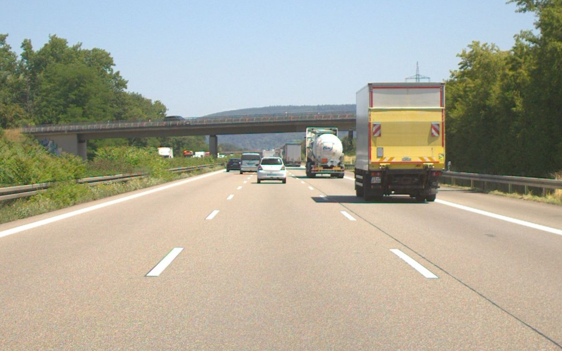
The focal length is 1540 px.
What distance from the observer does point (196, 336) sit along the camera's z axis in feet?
42.3

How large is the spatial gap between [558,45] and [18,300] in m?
54.0

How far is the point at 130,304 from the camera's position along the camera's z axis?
1546 centimetres

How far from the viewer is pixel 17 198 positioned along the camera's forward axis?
126ft

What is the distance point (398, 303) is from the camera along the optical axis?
15848mm

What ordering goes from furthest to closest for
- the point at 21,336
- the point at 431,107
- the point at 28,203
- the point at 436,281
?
1. the point at 431,107
2. the point at 28,203
3. the point at 436,281
4. the point at 21,336

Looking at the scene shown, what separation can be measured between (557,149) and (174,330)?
186ft

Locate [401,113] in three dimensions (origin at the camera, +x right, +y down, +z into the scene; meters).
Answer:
(3.92, -1.99, 49.84)

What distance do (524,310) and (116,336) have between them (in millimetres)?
4384

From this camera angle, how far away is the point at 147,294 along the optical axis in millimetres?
16754

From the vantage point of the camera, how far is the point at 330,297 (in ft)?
54.0

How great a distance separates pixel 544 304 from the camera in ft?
52.0

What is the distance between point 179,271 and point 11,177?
23136 mm

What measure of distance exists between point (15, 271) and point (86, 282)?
2.03 meters

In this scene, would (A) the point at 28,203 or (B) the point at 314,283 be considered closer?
(B) the point at 314,283

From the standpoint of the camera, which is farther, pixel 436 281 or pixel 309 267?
pixel 309 267

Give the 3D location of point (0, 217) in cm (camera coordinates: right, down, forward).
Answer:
(-602, 91, 3308)

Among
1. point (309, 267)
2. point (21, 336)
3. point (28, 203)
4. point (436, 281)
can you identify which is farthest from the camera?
point (28, 203)

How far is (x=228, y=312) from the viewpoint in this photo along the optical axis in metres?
14.9

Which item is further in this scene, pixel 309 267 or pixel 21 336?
pixel 309 267

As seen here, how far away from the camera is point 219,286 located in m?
17.7

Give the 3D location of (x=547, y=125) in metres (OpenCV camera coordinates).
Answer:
(12.53, -2.36, 72.48)

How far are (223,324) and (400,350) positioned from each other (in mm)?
2276
